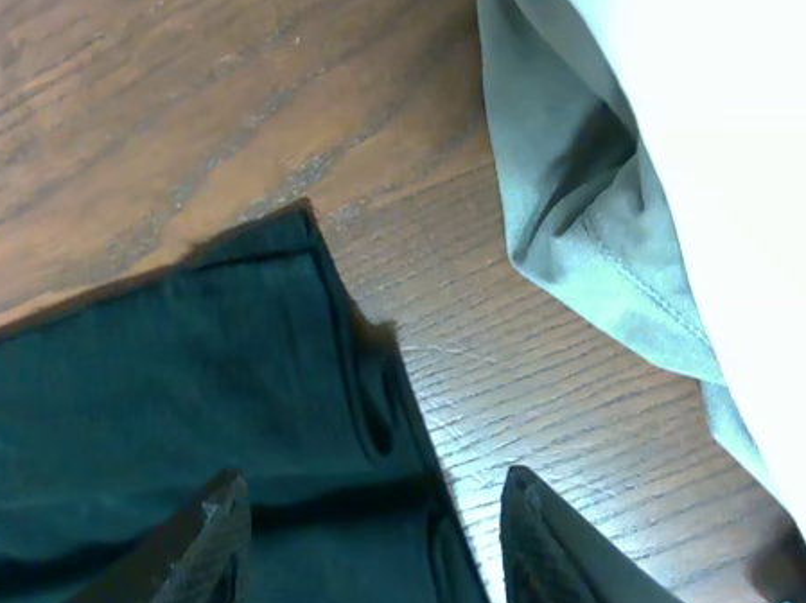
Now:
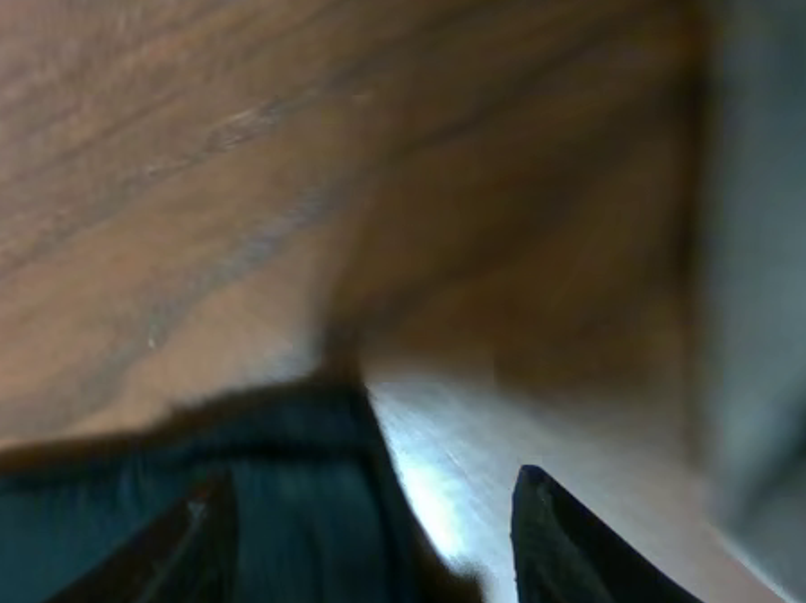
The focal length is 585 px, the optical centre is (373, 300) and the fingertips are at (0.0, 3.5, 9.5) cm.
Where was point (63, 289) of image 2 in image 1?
[119, 178]
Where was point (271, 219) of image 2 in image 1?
[249, 117]
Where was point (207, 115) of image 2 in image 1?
[207, 59]
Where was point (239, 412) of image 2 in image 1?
[236, 240]
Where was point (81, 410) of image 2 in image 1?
[133, 258]
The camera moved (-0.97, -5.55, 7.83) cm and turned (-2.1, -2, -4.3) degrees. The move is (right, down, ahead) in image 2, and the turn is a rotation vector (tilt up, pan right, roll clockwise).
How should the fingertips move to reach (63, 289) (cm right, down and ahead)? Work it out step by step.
Match in image 1: (119, 178)
Lens distortion: small
With the camera's turn undone = (119, 178) rotated by (2.1, 2, 4.3) degrees = (151, 139)
Parallax in y = 139 - 289 = -150 px
Pixels from centre = 139 - 300 = -161 px
Depth = (focal length * move down - pixels from centre * move ahead) / parallax = (585 * (-5.55) - (-161) * 7.83) / (-150) = (-3246.75 - (-1260.63)) / (-150) = -1986.12 / (-150) = 13.2 cm
Right of the camera = (x - centre x) * depth / focal length = (63 - 373) * 13.2 / 585 = -7.0 cm
Down from the camera = (y - centre y) * depth / focal length = (289 - 300) * 13.2 / 585 = -0.2 cm
From the fingertips = (right, down, depth) - fingertips = (-7.0, -0.2, 13.2) - (0.0, 3.5, 9.5) = (-7.0, -3.7, 3.7) cm
If I closed now, would that point be between the fingertips? no
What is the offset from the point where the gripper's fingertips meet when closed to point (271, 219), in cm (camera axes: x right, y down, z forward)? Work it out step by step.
Match in image 1: (249, 117)
Lens distortion: small
With the camera's turn undone = (249, 117) rotated by (2.1, 2, 4.3) degrees = (284, 86)
Parallax in y = 86 - 219 = -133 px
Pixels from centre = 86 - 300 = -214 px
Depth = (focal length * move down - pixels from centre * move ahead) / parallax = (585 * (-5.55) - (-214) * 7.83) / (-133) = (-3246.75 - (-1675.62)) / (-133) = -1571.13 / (-133) = 11.8 cm
Right of the camera = (x - centre x) * depth / focal length = (271 - 373) * 11.8 / 585 = -2.1 cm
Down from the camera = (y - centre y) * depth / focal length = (219 - 300) * 11.8 / 585 = -1.6 cm
From the fingertips = (right, down, depth) - fingertips = (-2.1, -1.6, 11.8) - (0.0, 3.5, 9.5) = (-2.1, -5.1, 2.3) cm
If I closed now, would that point be between the fingertips? no
